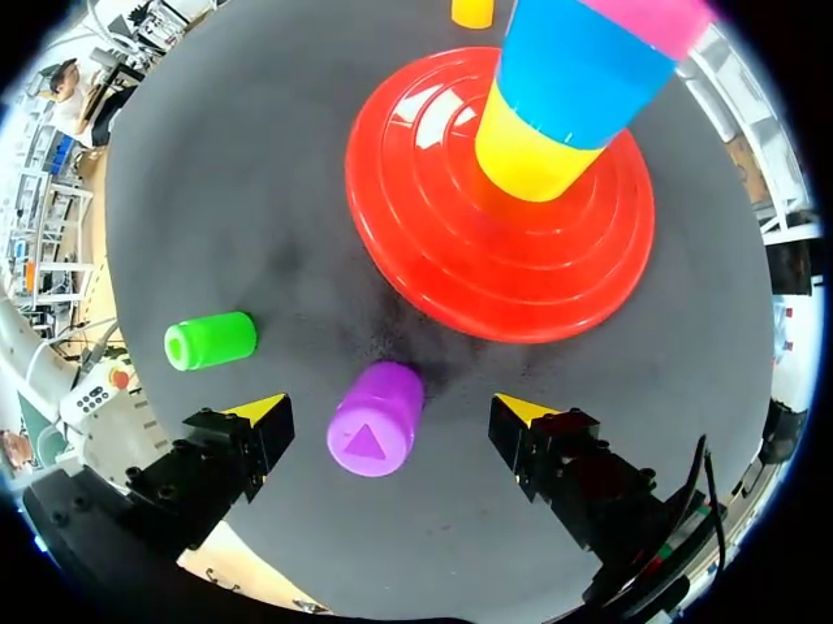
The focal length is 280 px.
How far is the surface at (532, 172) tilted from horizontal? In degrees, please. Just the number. 86
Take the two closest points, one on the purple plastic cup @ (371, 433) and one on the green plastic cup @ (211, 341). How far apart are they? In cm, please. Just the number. 7.0
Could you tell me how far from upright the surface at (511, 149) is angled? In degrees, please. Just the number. 4
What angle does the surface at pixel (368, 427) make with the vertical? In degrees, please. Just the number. 87
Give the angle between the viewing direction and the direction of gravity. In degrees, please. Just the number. 6
